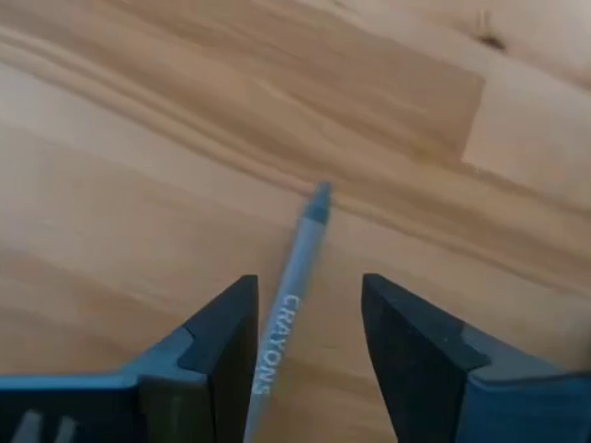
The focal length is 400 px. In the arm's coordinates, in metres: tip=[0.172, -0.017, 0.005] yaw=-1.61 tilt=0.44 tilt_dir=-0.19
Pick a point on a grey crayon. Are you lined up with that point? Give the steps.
Grey crayon: pixel (289, 297)
Spot straight below the gripper: (305, 283)
Gap right in the picture ≈ -0.005 m
Gap up in the picture ≈ -0.004 m
Picture right, in the arm's axes = (cos(yaw), sin(yaw)) = (cos(-1.61), sin(-1.61)) = (-0.039, -0.999)
Picture up, in the arm's axes = (-sin(yaw), cos(yaw)) = (0.999, -0.039)
Move = gap right × picture right + gap up × picture up = -0.005 × (-0.039, -0.999) + (-0.004) × (0.999, -0.039) = (-0.004, 0.005) m
New position = tip + move = (0.172, -0.017) + (-0.004, 0.005) = (0.168, -0.012) m
Distance to move = √((-0.004)² + 0.005²) = 0.006 m
Lined up (within 0.02 m)? 0.006 < 0.02, so yes
